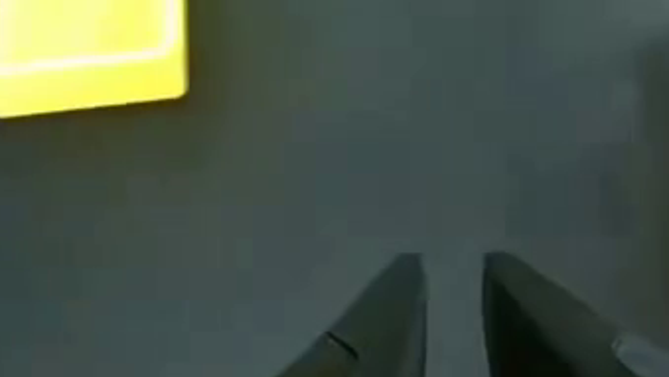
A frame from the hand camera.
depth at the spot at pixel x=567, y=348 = 7.0 centimetres
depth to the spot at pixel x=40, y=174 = 30.4 centimetres
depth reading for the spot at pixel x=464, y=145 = 29.1 centimetres
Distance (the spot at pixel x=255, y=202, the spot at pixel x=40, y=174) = 9.8 centimetres
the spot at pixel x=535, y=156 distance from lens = 28.5 centimetres
